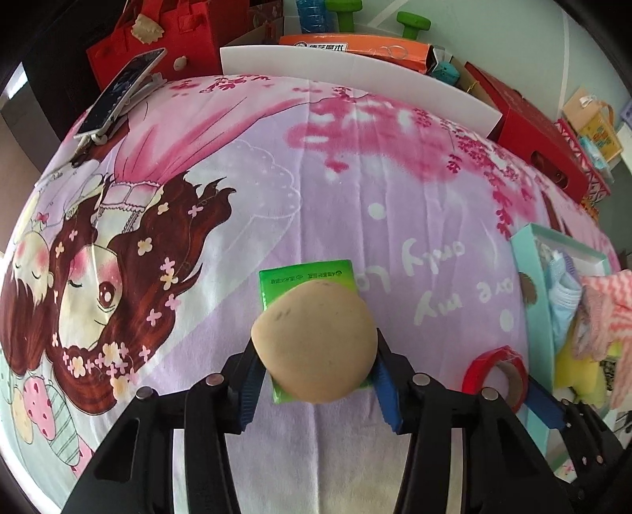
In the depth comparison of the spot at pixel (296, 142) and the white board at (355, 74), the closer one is the spot at pixel (296, 142).
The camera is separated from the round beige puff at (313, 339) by 3.5 inches.
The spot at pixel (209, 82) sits 8.6 inches from the camera.
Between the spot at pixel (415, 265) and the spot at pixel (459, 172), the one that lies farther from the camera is the spot at pixel (459, 172).
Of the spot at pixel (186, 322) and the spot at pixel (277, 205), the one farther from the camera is the spot at pixel (277, 205).
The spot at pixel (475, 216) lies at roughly 6.9 inches from the camera.
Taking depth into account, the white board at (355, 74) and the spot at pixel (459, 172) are 7.2 inches apart.
